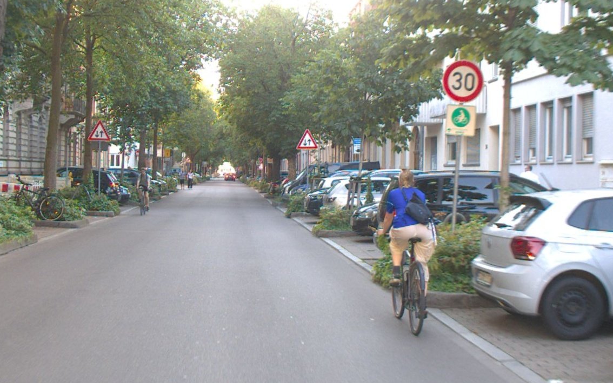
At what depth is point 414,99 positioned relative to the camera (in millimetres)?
23926

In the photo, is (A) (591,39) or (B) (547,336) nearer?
(B) (547,336)

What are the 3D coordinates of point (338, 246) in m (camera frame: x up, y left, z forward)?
(-1.17, -0.72, 19.57)

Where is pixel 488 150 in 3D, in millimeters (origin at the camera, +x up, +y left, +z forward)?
(1406, -6479, 31246)

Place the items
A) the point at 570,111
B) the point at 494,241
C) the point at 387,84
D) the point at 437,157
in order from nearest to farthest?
1. the point at 494,241
2. the point at 387,84
3. the point at 570,111
4. the point at 437,157

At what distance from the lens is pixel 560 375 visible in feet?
23.9

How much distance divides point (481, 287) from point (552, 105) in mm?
17127

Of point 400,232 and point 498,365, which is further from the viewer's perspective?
point 400,232

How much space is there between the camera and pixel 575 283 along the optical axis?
343 inches

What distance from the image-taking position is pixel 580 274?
8997 mm

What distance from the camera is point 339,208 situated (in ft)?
78.5

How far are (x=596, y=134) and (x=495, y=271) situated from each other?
1432 centimetres

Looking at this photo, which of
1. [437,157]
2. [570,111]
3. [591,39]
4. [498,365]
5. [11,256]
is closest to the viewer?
[498,365]

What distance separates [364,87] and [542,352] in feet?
49.5

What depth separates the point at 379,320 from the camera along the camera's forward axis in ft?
32.8

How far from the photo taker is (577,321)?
8710 mm

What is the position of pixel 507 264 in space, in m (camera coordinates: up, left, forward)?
(-0.72, -2.08, 9.17)

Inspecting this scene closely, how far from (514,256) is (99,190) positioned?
92.3 feet

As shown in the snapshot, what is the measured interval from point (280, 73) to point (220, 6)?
14.8 feet

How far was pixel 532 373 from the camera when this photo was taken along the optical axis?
745 centimetres

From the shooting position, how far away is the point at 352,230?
22805 mm

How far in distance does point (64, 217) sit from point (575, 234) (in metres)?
18.2

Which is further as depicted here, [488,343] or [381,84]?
[381,84]
